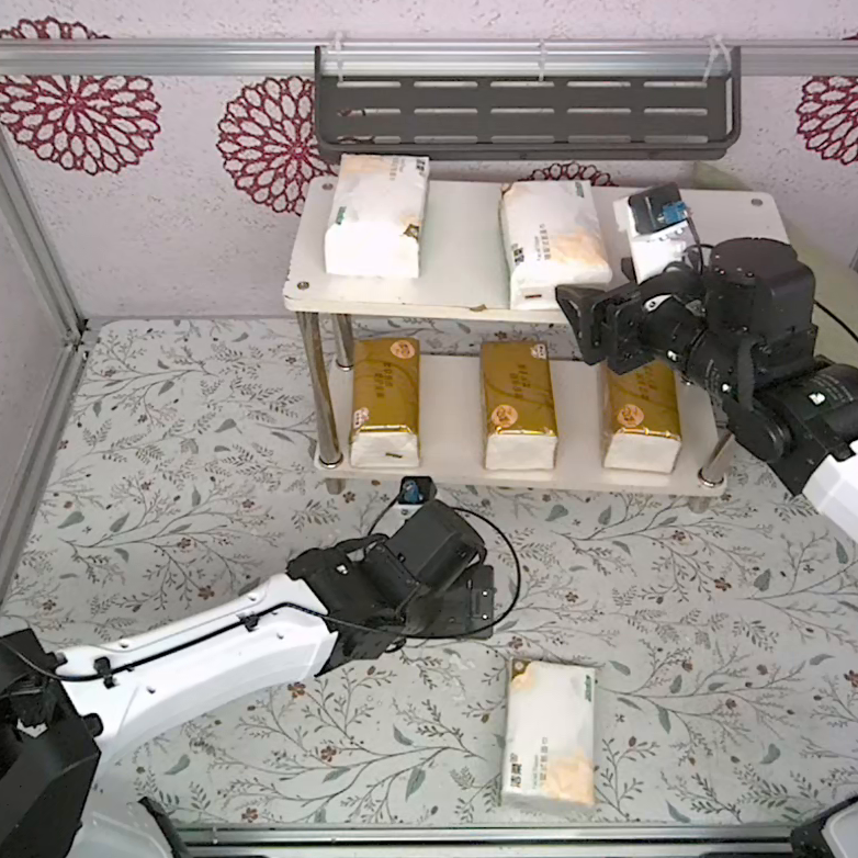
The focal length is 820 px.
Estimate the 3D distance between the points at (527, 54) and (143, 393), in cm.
68.2
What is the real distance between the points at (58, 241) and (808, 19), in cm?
101.8
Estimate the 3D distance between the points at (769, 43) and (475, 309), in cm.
52.0
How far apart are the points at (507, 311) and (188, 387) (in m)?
0.579
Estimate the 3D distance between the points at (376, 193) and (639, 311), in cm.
29.2
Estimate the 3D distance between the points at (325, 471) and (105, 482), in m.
0.301
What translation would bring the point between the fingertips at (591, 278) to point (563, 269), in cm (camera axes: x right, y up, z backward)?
-2.9, 0.5, 2.0
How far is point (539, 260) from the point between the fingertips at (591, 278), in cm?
5.5
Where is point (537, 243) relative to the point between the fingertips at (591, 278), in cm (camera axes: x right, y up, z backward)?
-5.1, 3.1, 0.7
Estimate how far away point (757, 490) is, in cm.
104.8
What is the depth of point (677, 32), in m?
0.956
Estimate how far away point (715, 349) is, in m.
0.599
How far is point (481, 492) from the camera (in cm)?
104.9
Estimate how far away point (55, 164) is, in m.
1.074
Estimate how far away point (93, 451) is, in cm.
109.7
